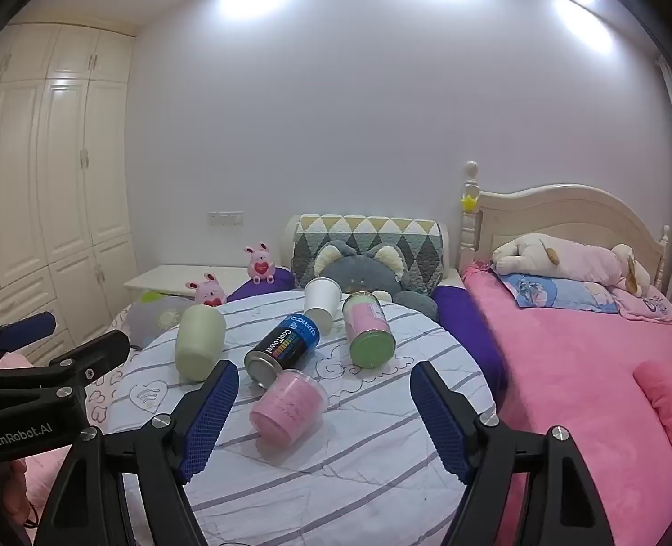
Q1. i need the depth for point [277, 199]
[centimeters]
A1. About 140.2 cm from the camera.

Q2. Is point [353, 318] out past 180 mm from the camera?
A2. Yep.

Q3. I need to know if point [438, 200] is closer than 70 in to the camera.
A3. Yep.

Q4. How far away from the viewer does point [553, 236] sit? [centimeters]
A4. 109.0 cm, roughly.

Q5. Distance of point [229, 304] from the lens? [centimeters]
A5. It's about 57.8 cm away.

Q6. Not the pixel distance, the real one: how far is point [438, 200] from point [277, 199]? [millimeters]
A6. Best guess: 806 mm.

